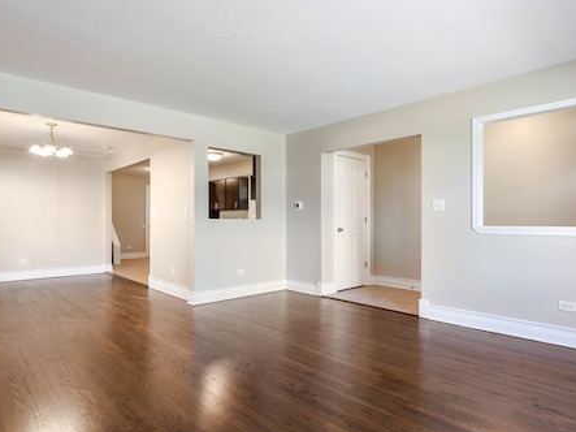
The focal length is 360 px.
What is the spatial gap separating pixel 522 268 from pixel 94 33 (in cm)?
421

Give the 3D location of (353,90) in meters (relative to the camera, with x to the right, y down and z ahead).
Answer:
(0.68, -1.33, 3.92)

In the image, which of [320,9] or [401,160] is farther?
[401,160]

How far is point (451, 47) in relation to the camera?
298cm

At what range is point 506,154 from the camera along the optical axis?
16.4ft

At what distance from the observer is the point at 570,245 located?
329 cm

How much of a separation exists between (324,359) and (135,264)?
747 cm

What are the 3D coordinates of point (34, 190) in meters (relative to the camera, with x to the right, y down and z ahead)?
(-5.03, -0.49, 7.05)

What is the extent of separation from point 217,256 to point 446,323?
300 centimetres

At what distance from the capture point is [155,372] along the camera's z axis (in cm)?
262

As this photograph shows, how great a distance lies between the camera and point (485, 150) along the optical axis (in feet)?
17.0

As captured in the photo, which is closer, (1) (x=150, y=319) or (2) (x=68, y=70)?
(2) (x=68, y=70)

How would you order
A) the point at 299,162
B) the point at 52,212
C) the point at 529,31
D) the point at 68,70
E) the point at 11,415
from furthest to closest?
the point at 52,212
the point at 299,162
the point at 68,70
the point at 529,31
the point at 11,415

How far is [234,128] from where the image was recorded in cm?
532

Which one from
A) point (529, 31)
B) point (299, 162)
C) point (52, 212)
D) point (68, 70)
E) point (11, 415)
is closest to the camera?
point (11, 415)

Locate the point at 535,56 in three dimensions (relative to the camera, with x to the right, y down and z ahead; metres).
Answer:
(2.09, -1.35, 3.18)

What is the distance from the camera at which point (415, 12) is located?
2.49 meters

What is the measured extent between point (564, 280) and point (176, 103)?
14.3 feet

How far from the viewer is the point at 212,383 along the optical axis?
96.8 inches

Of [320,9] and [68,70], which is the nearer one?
[320,9]

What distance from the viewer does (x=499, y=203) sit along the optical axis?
508 cm

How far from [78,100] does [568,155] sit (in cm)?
563

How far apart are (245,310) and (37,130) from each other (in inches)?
165
